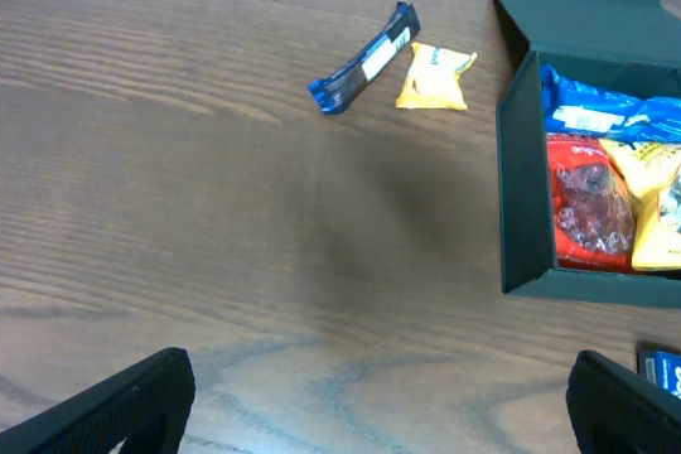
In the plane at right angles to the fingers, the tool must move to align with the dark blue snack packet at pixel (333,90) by 0.038 metres to the left and 0.023 metres up.
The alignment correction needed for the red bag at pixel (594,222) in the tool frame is 0.167 metres to the right and 0.062 metres down.
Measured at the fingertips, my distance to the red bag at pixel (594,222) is 0.277 metres.
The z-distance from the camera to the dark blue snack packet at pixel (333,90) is 0.354 metres.
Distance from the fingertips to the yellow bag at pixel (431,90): 0.315 metres.
